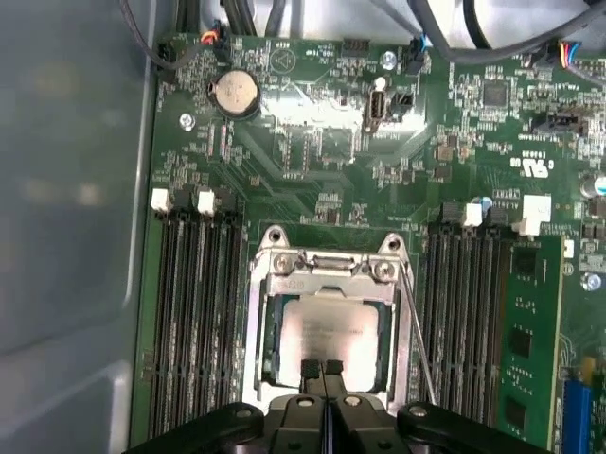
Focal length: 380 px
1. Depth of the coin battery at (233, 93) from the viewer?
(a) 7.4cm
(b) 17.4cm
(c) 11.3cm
b
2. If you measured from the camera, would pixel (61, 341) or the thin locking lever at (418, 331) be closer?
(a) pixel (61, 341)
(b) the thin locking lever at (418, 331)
a
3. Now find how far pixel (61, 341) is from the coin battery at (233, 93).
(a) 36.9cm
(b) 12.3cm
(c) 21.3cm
b
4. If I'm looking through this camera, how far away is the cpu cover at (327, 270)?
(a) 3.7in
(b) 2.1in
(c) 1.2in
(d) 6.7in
d
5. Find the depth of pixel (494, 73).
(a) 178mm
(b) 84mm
a
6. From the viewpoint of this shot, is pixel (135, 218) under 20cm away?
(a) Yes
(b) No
a
